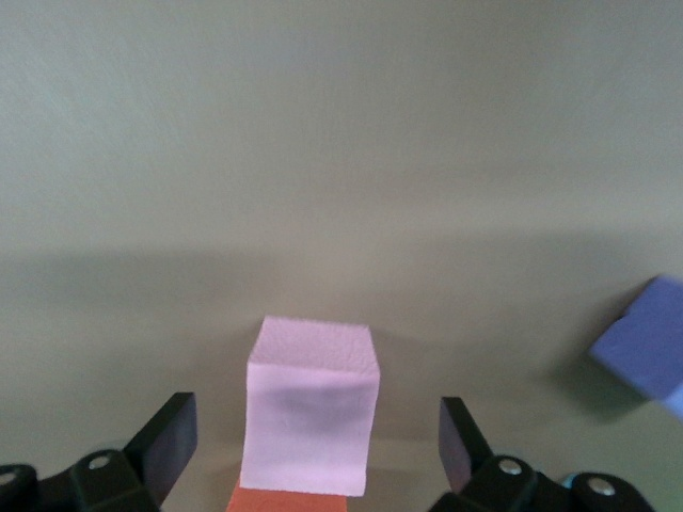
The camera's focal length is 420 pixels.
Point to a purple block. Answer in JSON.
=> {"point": [646, 346]}
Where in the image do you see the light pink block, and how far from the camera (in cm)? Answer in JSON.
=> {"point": [311, 405], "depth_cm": 17}
